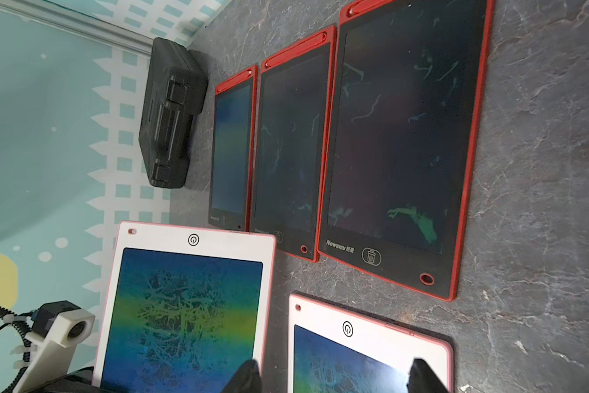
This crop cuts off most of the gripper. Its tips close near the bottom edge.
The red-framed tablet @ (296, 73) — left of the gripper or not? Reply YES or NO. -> YES
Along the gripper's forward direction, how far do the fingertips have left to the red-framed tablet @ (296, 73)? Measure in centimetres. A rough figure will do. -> Roughly 31cm.
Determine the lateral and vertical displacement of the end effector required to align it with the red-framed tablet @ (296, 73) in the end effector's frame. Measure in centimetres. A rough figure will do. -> Left by 5cm, up by 7cm.
